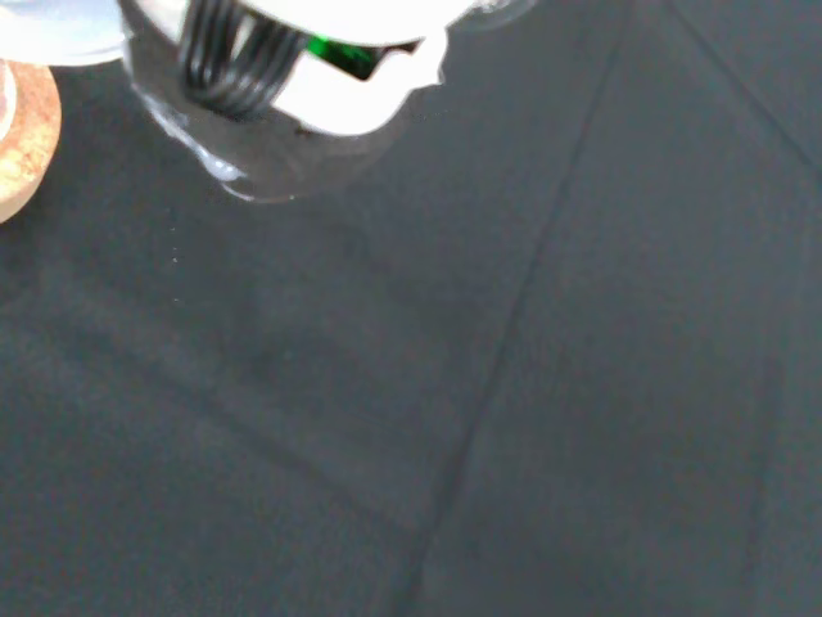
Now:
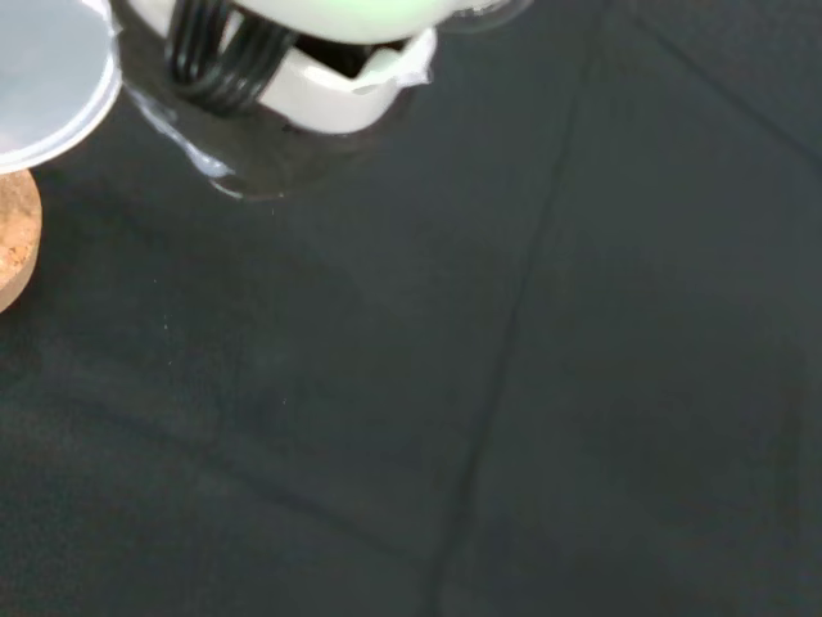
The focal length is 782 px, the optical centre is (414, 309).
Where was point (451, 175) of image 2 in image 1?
[472, 143]
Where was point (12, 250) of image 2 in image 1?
[26, 156]
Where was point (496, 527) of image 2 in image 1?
[484, 505]
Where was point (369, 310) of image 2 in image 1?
[380, 271]
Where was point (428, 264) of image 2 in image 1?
[442, 231]
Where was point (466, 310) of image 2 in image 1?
[475, 283]
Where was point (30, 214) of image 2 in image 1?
[49, 119]
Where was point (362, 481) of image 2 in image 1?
[359, 445]
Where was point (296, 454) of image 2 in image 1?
[295, 410]
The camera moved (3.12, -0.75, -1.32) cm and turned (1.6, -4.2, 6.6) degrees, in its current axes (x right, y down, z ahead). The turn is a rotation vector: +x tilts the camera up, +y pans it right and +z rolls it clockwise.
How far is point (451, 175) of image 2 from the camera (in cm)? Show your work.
Match in image 1: (472, 143)
Lens distortion: small
With the camera's turn undone = (472, 143) rotated by (-1.6, 4.2, -6.6) degrees = (511, 156)
Parallax in x = 511 - 451 = 60 px
Pixels from centre = 511 - 414 = 97 px
Depth = (focal length × move right - pixels from centre × move ahead) / parallax = (782 × 3.12 - 97 × (-1.32)) / 60 = (2439.84 - (-128.04)) / 60 = 2567.88 / 60 = 42.8 cm
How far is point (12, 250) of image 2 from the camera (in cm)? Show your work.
Match in image 1: (26, 156)
Lens distortion: small
With the camera's turn undone = (26, 156) rotated by (-1.6, 4.2, -6.6) degrees = (83, 224)
Parallax in x = 83 - 12 = 71 px
Pixels from centre = 83 - 414 = -331 px
Depth = (focal length × move right - pixels from centre × move ahead) / parallax = (782 × 3.12 - (-331) × (-1.32)) / 71 = (2439.84 - 436.92) / 71 = 2002.92 / 71 = 28.2 cm
